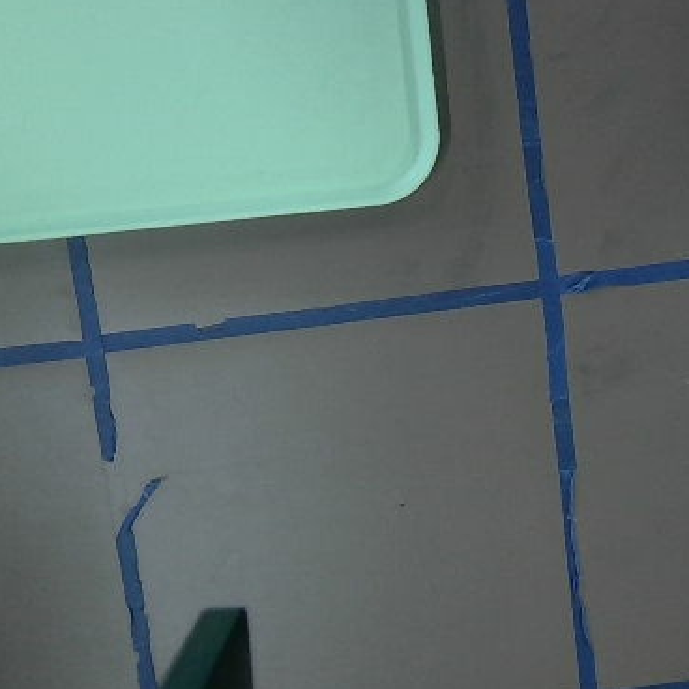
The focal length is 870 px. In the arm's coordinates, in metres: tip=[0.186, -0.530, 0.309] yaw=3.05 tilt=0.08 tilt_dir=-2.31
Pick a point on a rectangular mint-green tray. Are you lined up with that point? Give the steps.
Rectangular mint-green tray: at (92, 45)
Spot straight below the gripper: (445, 393)
Gap right in the picture ≈ -0.174 m
Gap up in the picture ≈ 0.185 m
Picture right, in the arm's axes = (cos(yaw), sin(yaw)) = (cos(3.05), sin(3.05)) = (-0.996, 0.091)
Picture up, in the arm's axes = (-sin(yaw), cos(yaw)) = (-0.091, -0.996)
Move = gap right × picture right + gap up × picture up = -0.174 × (-0.996, 0.091) + 0.185 × (-0.091, -0.996) = (0.156, -0.200) m
Goal = tip + move = (0.186, -0.530) + (0.156, -0.200) = (0.342, -0.730) m
Distance to move = √(0.156² + (-0.200)²) = 0.254 m
Lined up (within 0.02 m)? 0.254 ≥ 0.02, so no
